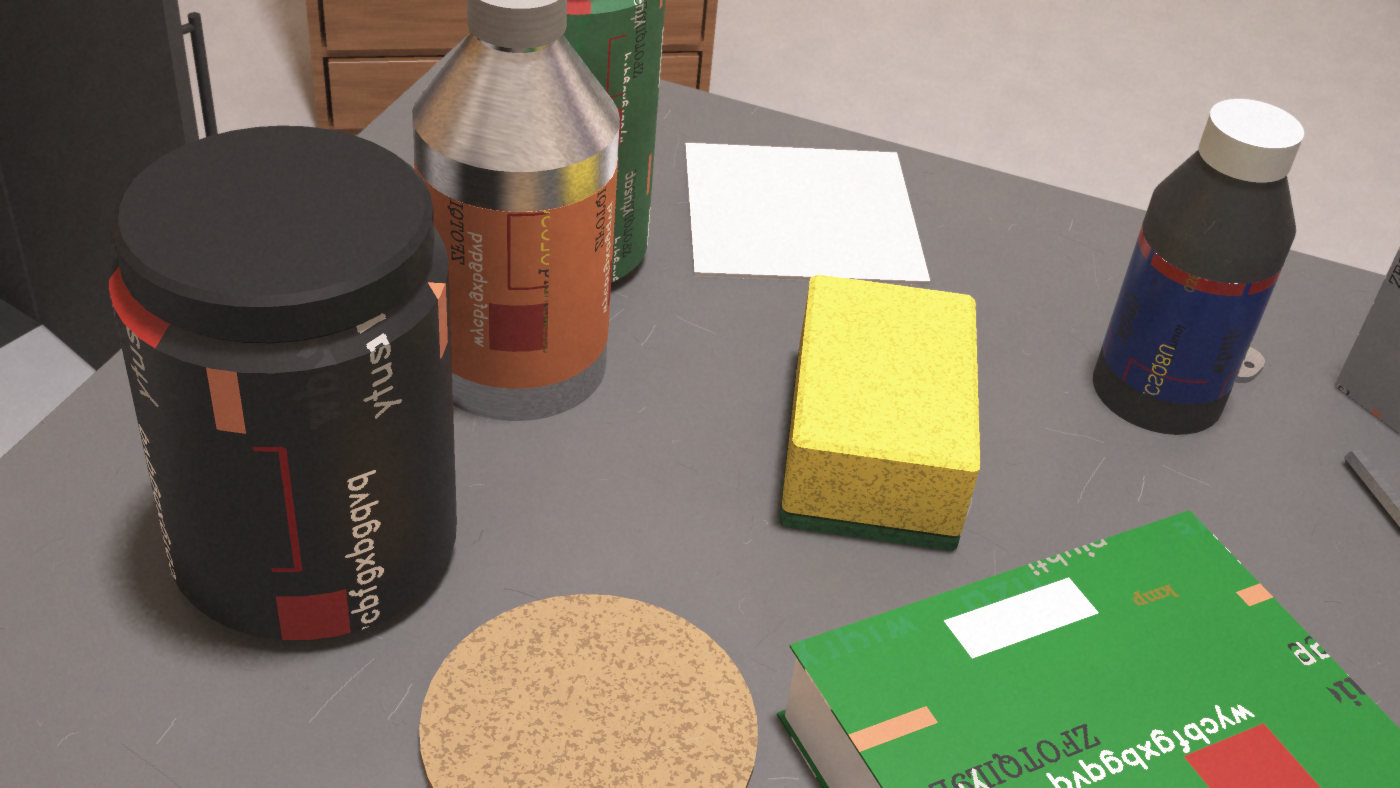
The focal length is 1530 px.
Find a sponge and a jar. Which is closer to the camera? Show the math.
Sponge: at (883, 414), depth ~ 49.0 cm
Jar: at (290, 376), depth ~ 38.0 cm
Comparison: 38.0 < 49.0
Closer: jar
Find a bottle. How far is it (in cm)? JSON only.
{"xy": [522, 209], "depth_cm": 47.3}
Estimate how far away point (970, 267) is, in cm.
62.2
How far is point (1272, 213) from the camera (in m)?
0.500
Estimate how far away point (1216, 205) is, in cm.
50.0
